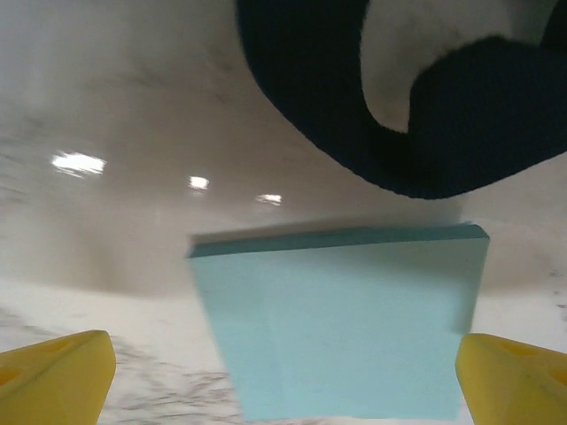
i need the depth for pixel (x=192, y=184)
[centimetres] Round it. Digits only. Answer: 9
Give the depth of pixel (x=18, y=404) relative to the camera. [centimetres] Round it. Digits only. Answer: 6
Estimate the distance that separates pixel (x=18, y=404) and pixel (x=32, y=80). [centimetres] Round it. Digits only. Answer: 6
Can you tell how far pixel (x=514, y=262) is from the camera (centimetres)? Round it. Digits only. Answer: 10
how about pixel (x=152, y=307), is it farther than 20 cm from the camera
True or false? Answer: false
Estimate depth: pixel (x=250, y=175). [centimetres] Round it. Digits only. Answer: 8
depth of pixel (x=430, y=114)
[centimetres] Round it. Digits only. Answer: 6
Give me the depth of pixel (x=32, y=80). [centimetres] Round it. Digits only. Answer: 7
